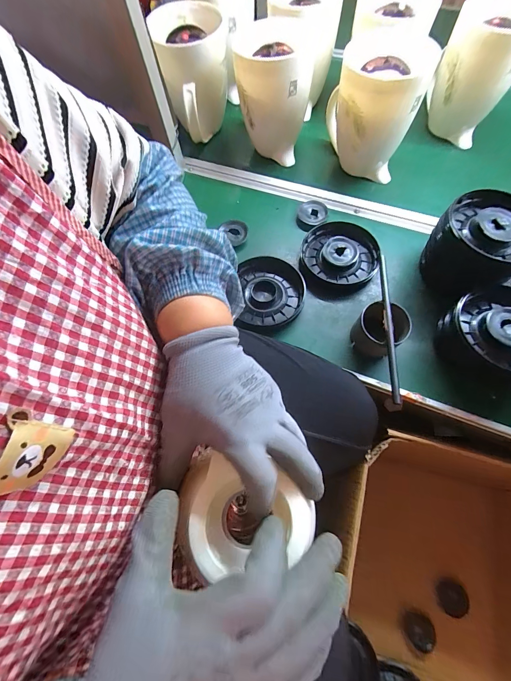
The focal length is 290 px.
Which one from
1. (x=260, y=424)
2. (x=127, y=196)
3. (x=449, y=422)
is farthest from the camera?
(x=449, y=422)

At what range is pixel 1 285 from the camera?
150 millimetres

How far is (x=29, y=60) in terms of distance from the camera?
185 millimetres

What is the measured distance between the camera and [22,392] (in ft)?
0.473

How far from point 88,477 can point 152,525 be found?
55 mm

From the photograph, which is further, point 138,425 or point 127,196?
point 127,196

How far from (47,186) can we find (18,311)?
0.279ft

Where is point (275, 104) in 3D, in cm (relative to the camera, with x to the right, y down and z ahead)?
(3.6, -42.7, 52.5)

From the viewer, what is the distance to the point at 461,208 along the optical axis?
458 millimetres

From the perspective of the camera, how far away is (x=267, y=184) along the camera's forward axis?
0.603m

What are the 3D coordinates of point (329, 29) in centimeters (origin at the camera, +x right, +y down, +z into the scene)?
(15.3, -63.8, 59.6)

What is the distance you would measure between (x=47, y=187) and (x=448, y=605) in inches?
39.10

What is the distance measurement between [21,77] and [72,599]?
320mm

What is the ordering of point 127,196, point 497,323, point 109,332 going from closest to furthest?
point 109,332
point 127,196
point 497,323

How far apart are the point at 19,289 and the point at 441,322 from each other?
561 millimetres

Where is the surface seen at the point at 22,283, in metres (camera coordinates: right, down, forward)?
(-0.126, -0.031, 0.157)

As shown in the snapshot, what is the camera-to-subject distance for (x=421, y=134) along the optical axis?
0.721 meters

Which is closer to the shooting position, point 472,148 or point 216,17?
point 216,17

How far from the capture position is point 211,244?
26.3cm

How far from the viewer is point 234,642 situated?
6.22 inches

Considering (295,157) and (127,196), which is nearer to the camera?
(127,196)

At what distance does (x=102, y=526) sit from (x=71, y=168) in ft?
0.805

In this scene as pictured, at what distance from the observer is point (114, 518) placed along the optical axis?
0.198m
